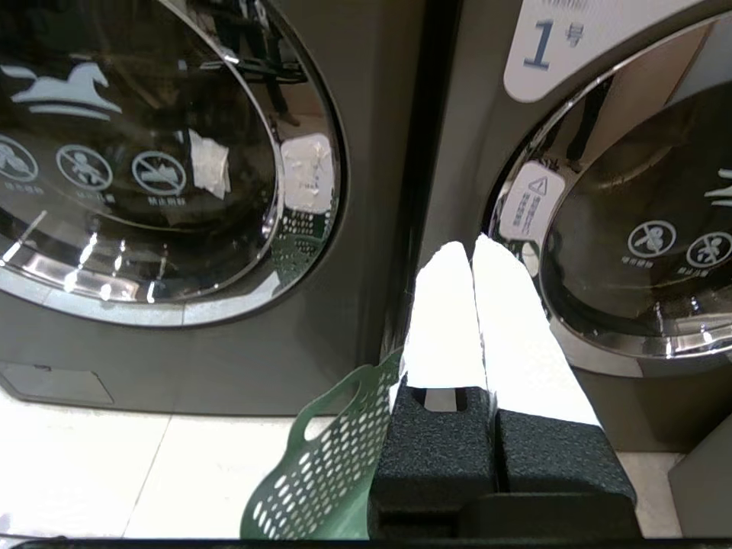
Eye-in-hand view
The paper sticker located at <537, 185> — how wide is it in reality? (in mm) 52 millimetres
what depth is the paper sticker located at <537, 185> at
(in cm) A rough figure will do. 51 centimetres
